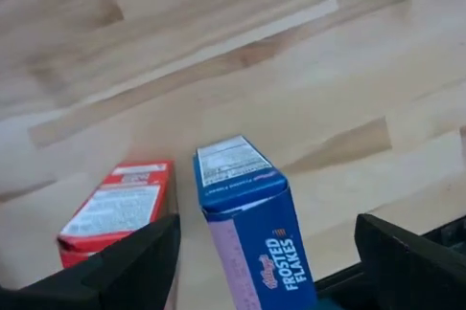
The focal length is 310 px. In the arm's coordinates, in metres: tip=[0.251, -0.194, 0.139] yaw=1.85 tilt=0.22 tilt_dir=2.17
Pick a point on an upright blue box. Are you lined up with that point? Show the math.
Upright blue box: at (246, 225)
Spot straight below the gripper: (254, 202)
Error right in the image ~ -0.004 m
Error up in the image ~ -0.010 m
Image right, in the arm's axes = (cos(yaw), sin(yaw)) = (cos(1.85), sin(1.85)) = (-0.276, 0.961)
Image up, in the arm's axes = (-sin(yaw), cos(yaw)) = (-0.961, -0.276)
Move = error right * image right + error up * image up = -0.004 * (-0.276, 0.961) + (-0.010) * (-0.961, -0.276) = (0.011, -0.001) m
New position = tip + move = (0.251, -0.194) + (0.011, -0.001) = (0.262, -0.195) m
Distance to move = sqrt(0.011**2 + (-0.001)**2) = 0.011 m
Lined up (within 0.02 m)? 0.011 < 0.02, so yes
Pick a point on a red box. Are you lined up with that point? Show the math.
Red box: at (117, 207)
Spot straight below the gripper: (254, 202)
Error right in the image ~ -0.064 m
Error up in the image ~ -0.011 m
Image right, in the arm's axes = (cos(yaw), sin(yaw)) = (cos(1.85), sin(1.85)) = (-0.276, 0.961)
Image up, in the arm's axes = (-sin(yaw), cos(yaw)) = (-0.961, -0.276)
Move = error right * image right + error up * image up = -0.064 * (-0.276, 0.961) + (-0.011) * (-0.961, -0.276) = (0.028, -0.058) m
New position = tip + move = (0.251, -0.194) + (0.028, -0.058) = (0.279, -0.252) m
Distance to move = sqrt(0.028**2 + (-0.058)**2) = 0.064 m
Lined up (within 0.02 m)? 0.064 >= 0.02, so no
